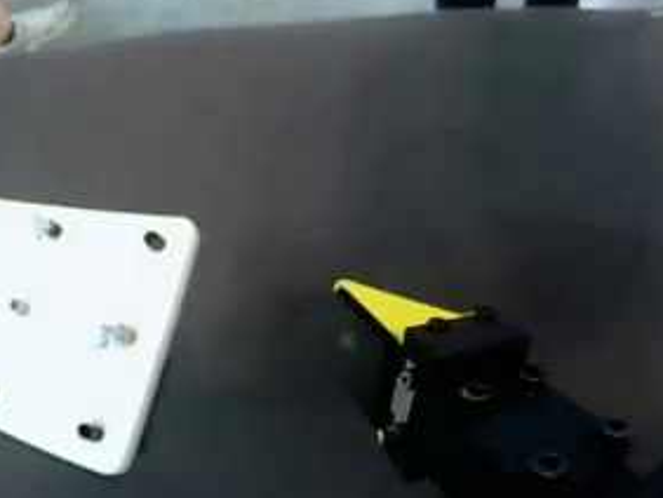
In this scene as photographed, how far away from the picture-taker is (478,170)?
289mm

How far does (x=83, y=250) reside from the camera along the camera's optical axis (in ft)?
0.951

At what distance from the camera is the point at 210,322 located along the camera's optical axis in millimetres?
269

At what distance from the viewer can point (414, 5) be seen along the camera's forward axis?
55.38 inches

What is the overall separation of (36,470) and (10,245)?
163 mm

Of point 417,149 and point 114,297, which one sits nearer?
point 114,297

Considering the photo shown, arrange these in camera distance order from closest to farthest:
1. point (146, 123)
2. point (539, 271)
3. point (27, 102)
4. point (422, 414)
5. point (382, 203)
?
point (422, 414)
point (539, 271)
point (382, 203)
point (146, 123)
point (27, 102)

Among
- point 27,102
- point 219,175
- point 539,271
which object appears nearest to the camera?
point 539,271

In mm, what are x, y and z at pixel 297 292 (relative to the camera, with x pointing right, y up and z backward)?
(-18, -24, -273)

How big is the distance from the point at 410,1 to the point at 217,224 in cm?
138.1

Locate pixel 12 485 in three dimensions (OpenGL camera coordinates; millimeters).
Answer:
(-165, -154, -228)

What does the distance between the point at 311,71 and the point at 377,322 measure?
275mm

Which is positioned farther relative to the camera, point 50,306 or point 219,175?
point 219,175

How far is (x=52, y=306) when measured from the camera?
27.3cm

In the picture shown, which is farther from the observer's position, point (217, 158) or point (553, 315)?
point (217, 158)

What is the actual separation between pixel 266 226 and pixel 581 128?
0.211 meters

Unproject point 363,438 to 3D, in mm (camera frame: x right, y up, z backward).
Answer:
(21, -93, -235)

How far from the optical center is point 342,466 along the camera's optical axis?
229 millimetres

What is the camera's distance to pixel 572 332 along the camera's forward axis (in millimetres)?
241

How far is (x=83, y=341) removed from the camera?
0.857 ft

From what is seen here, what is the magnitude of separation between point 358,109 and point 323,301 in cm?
13.2

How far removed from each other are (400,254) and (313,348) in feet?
0.223

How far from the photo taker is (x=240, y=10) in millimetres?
1509
